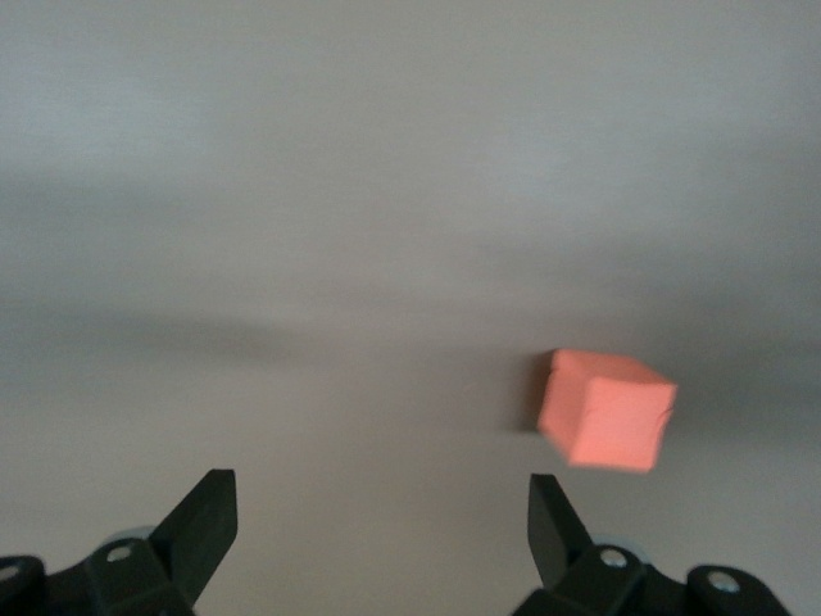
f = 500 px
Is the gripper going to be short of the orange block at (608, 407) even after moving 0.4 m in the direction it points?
no
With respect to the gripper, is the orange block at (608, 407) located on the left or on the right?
right
